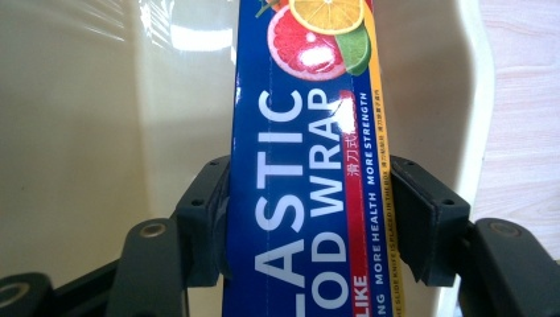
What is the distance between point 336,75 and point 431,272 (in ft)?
0.209

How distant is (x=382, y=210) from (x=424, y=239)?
0.58 inches

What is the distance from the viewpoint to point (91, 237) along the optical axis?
141 mm

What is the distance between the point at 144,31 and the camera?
20.0cm

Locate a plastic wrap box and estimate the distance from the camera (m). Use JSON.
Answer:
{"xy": [311, 164], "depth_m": 0.087}

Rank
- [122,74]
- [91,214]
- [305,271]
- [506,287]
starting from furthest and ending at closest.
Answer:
[122,74] → [91,214] → [305,271] → [506,287]

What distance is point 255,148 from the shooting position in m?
0.088

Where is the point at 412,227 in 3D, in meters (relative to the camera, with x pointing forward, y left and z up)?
(0.079, -0.037, -0.019)

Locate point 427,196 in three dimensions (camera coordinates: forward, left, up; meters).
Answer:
(0.074, -0.038, -0.010)

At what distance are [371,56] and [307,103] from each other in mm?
28

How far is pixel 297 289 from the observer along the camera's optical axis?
82 mm

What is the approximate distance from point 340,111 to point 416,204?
0.116ft

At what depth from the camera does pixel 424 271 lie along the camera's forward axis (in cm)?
7.5

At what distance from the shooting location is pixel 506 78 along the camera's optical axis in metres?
0.271

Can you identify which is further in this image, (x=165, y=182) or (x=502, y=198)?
(x=502, y=198)

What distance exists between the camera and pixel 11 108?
0.093 metres

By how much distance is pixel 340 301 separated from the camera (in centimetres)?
8.2

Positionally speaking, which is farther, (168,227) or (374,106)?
(374,106)
